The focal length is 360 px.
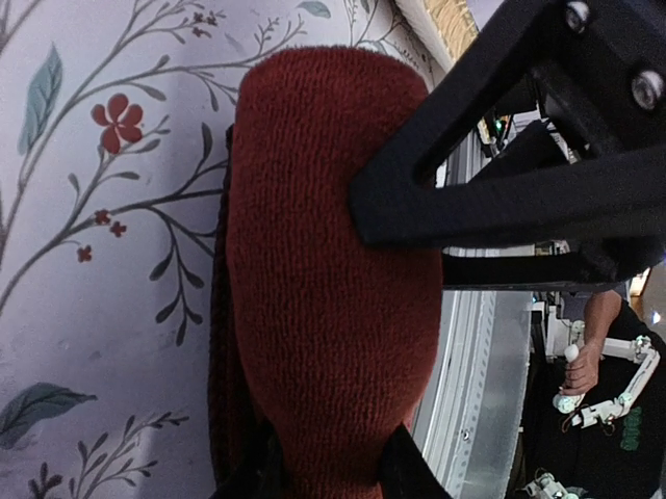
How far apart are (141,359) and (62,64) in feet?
0.251

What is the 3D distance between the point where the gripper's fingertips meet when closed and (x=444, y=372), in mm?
162

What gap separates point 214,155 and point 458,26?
30.0 cm

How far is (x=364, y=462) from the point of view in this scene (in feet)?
0.228

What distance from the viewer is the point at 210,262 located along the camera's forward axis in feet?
0.316

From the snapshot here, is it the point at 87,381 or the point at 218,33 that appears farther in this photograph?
the point at 218,33

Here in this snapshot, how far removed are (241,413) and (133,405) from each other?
31 mm

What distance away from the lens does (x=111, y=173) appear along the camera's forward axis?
7.4 cm

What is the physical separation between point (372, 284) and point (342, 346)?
1.4 cm

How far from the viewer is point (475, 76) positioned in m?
0.061

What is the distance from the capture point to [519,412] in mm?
554

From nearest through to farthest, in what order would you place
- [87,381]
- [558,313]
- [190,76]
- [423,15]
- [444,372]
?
1. [87,381]
2. [190,76]
3. [423,15]
4. [444,372]
5. [558,313]

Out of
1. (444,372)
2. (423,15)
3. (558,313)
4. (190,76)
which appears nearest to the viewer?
(190,76)

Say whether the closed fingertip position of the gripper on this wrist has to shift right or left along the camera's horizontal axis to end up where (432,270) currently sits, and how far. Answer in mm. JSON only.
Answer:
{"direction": "right", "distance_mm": 24}

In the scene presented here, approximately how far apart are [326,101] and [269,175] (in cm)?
2.0

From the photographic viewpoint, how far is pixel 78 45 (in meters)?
0.065

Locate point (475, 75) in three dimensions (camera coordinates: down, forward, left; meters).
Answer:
(-0.034, 0.061, -0.029)

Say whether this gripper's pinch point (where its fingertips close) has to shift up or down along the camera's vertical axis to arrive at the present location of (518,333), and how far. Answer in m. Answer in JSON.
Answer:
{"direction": "down", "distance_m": 0.089}

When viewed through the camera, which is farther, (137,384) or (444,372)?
(444,372)

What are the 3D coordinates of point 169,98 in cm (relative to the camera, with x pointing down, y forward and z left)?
(-4.1, 8.7, 4.5)

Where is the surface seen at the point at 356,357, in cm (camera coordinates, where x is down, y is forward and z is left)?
(2.2, 6.8, -0.5)

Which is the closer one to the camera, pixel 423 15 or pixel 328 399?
pixel 328 399

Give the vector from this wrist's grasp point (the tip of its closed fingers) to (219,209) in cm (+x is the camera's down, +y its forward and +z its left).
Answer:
(-6.2, 0.6, 3.3)

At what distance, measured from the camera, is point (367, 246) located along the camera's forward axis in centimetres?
7.0

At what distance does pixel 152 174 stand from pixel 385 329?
6.9 centimetres

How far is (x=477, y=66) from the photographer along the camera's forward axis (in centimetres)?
6.0

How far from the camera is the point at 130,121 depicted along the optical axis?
3.08 inches
